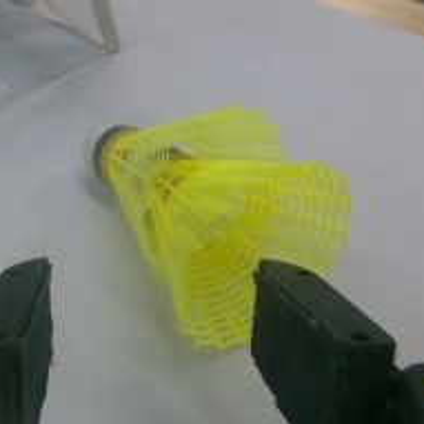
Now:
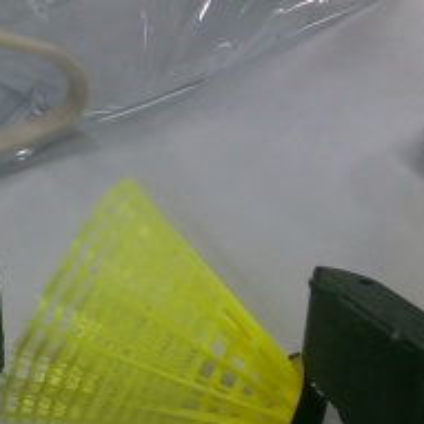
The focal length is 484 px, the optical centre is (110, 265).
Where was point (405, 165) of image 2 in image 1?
[76, 185]
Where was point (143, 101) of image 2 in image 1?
out of view
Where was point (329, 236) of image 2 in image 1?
[4, 242]
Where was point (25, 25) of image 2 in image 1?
out of view
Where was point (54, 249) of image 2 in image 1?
out of view
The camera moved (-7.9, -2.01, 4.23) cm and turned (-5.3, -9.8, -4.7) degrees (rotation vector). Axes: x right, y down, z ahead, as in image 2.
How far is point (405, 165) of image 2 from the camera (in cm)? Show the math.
Same point in image 1: (76, 185)
Lens distortion: small
Without the rotation = (76, 185) rotated by (5.3, 9.8, 4.7) degrees = (168, 139)
Disparity in x = 168 - 405 = -237 px
Pixels from centre = 168 - 110 = 58 px
Depth = (focal length · move right - pixels from centre · move ahead) / disparity = (484 · (-7.9) - 58 · 4.23) / (-237) = (-3823.6 - 245.34) / (-237) = -4068.94 / (-237) = 17.2 cm
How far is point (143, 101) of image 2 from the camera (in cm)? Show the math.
Same point in image 1: out of view, so can't triangulate
Depth by eye ≈ 20.8 cm
